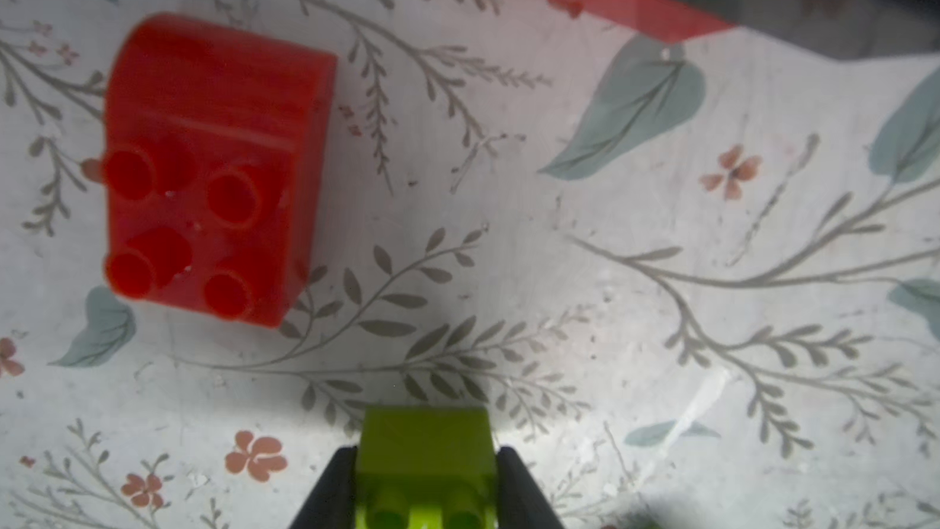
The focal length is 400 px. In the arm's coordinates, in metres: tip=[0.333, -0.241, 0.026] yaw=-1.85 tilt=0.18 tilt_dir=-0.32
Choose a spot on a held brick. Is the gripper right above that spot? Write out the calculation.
Held brick: at (426, 501)
Where the gripper would land: (422, 465)
Offset right in the picture ≈ 0.000 m
Offset up in the picture ≈ 0.002 m
Picture right, in the arm's axes = (cos(yaw), sin(yaw)) = (cos(-1.85), sin(-1.85)) = (-0.276, -0.961)
Picture up, in the arm's axes = (-sin(yaw), cos(yaw)) = (0.961, -0.276)
Move = offset right * picture right + offset up * picture up = 0.000 * (-0.276, -0.961) + 0.002 * (0.961, -0.276) = (0.002, -0.001) m
Goal = tip + move = (0.333, -0.241) + (0.002, -0.001) = (0.335, -0.242) m
Length of the move = sqrt(0.002^2 + (-0.001)^2) = 0.002 m
Lined up (within 0.02 m)? 0.002 < 0.02, so yes
